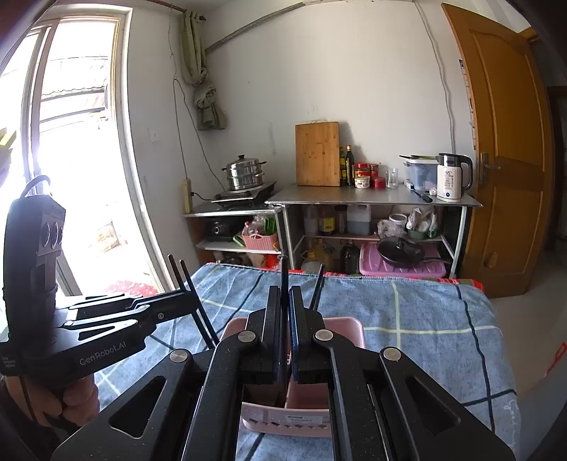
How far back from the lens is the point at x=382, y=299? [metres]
Estimated at 0.402m.
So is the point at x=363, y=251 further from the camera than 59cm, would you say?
yes
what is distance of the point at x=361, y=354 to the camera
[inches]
It's about 2.7in away.
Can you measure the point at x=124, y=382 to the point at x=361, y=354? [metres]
About 0.441m, straight-line.
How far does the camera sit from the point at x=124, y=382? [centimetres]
Around 25.9cm.
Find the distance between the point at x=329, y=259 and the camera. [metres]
I'd estimate 1.562m.
